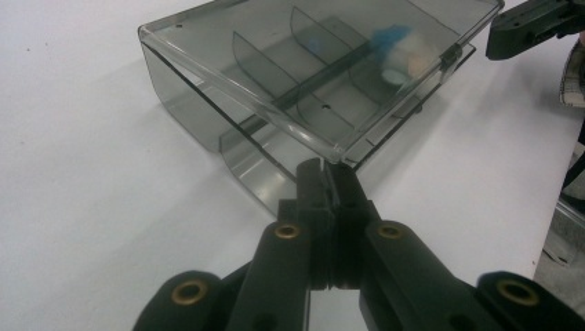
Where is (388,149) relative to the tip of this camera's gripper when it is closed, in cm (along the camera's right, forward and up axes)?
(5.5, 8.9, 1.7)

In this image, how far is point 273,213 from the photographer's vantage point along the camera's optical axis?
15.6 centimetres

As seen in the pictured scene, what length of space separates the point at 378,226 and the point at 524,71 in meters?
0.329

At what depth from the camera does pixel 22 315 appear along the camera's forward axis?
0.115 meters

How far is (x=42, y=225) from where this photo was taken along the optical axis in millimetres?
133

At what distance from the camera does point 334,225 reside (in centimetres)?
7.6

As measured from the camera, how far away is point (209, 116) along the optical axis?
0.147m

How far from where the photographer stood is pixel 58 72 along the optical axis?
0.177 metres

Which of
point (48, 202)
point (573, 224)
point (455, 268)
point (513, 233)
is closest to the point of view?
point (48, 202)

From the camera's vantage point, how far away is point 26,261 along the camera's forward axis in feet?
0.409

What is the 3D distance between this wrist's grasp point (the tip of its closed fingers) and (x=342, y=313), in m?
0.071

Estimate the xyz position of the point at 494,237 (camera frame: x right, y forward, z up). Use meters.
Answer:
(0.126, 0.183, -0.045)

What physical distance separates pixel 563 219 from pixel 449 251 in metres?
1.287

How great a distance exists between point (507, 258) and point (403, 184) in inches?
2.90

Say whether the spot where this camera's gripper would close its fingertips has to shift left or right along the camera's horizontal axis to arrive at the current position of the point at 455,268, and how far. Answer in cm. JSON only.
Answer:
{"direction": "right", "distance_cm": 8.2}

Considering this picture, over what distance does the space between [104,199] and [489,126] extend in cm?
27.2

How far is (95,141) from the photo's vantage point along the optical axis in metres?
0.159

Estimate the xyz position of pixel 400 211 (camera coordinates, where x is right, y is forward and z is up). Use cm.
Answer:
(6.5, 17.8, -2.8)

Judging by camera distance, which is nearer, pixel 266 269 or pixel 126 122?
pixel 266 269

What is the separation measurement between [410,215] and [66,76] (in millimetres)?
222

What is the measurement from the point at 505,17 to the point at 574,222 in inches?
50.05

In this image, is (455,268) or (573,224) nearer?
(455,268)

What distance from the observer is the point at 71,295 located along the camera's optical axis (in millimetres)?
122

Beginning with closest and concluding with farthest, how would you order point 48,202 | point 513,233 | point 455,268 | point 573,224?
point 48,202 < point 455,268 < point 513,233 < point 573,224

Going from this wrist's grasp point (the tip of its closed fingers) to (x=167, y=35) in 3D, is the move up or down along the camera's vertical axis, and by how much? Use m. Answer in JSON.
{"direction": "up", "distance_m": 0.074}

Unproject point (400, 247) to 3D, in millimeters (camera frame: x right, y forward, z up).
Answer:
(24, 64, -18)

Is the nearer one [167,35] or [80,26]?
[167,35]
